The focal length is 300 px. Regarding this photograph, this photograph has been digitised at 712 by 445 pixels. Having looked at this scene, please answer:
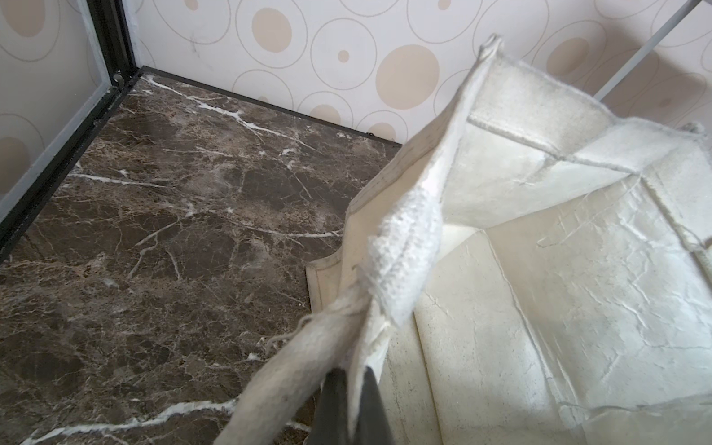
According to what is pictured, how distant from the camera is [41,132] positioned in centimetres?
35.4

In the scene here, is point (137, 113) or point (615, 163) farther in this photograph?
point (137, 113)

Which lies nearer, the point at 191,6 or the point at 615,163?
the point at 615,163

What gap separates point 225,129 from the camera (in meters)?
0.430

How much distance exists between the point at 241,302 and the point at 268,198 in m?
0.135

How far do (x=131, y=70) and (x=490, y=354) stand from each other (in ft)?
2.015

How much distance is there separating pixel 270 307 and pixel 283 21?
0.376m

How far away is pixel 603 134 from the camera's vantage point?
6.06 inches

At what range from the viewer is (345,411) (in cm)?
7.7

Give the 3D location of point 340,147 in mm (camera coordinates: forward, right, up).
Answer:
(496, -27, 116)

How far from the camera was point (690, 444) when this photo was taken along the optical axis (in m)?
0.209

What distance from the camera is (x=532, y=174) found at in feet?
0.585

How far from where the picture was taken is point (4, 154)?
1.021 feet

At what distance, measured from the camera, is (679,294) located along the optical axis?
202 millimetres

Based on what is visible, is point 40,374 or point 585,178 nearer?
point 585,178

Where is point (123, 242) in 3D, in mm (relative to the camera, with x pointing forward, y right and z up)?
(304, -240, -19)

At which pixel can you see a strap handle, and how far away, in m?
[291, 386], 0.079 m

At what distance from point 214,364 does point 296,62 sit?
414 millimetres
